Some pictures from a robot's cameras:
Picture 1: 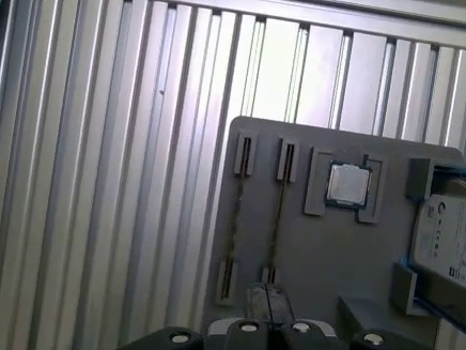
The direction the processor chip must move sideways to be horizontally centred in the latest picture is left.
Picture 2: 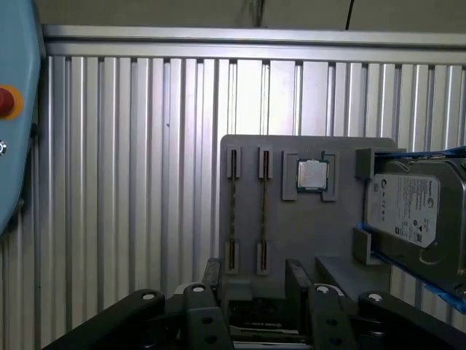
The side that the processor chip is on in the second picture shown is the right.
